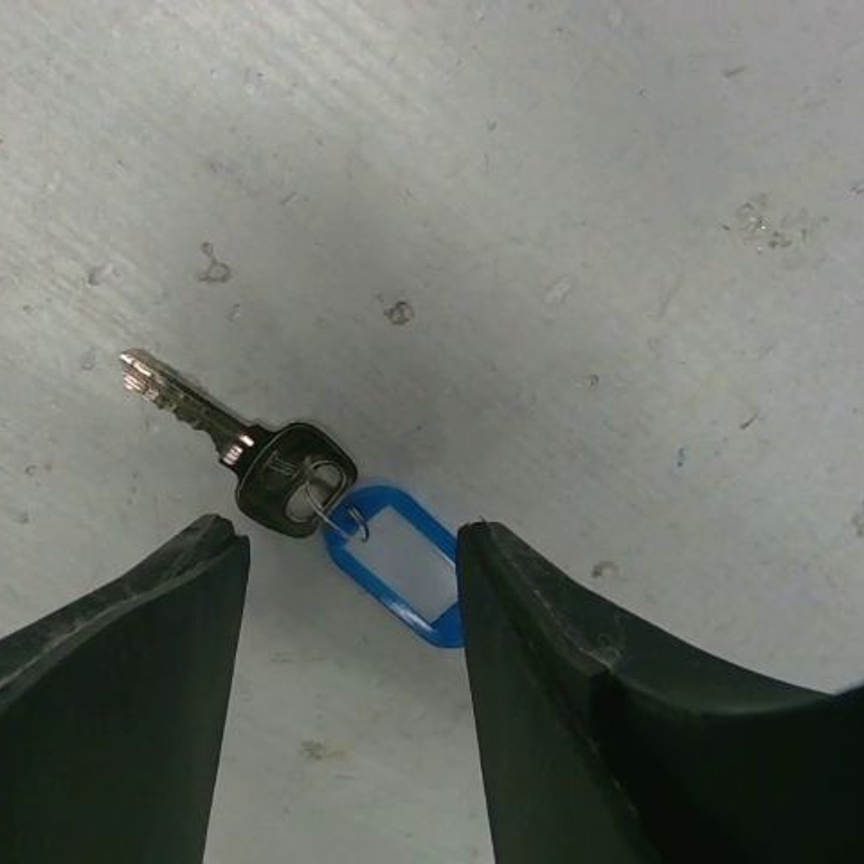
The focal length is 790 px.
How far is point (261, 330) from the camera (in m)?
0.155
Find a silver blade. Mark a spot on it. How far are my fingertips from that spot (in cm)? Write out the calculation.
Where the fingertips would meet: at (347, 526), depth ≈ 14.9 cm
Silver blade: at (153, 378), depth ≈ 15.6 cm
Ahead = object depth − fingertip depth = 15.6 − 14.9 = 0.7 cm
Right of the fingertips ≈ -3.9 cm
Down from the fingertips ≈ -2.8 cm
Straight-line distance = √(ahead² + right² + down²) = √(0.7² + (-3.9)² + (-2.8)²) = 4.9 cm
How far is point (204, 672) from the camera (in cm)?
10.7
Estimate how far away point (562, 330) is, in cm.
16.1
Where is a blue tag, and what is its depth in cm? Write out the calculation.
Position in the image: (418, 602)
Edge pixels: (379, 599), (441, 525)
Span in pixels = √((441 − 379)² + (599 − 525)²) = 97 px
Physical span ≈ 2.2 cm
Distance from the camera = focal length × physical span ÷ span in pixels = 790 × 2.2 ÷ 97 = 17.9 cm
